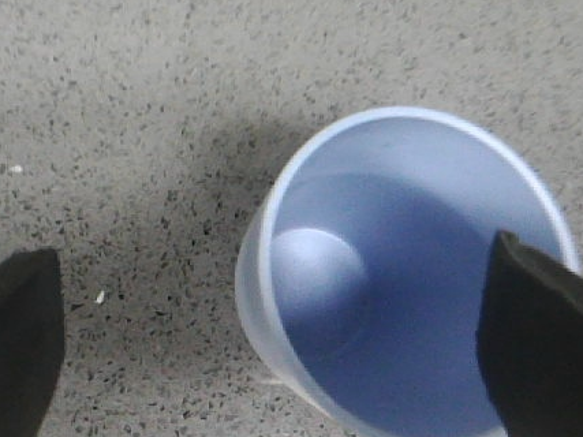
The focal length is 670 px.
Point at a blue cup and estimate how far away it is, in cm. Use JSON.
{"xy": [361, 268], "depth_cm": 25.9}
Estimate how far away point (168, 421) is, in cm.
23.1
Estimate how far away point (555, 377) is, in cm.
8.8
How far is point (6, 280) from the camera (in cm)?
9.1
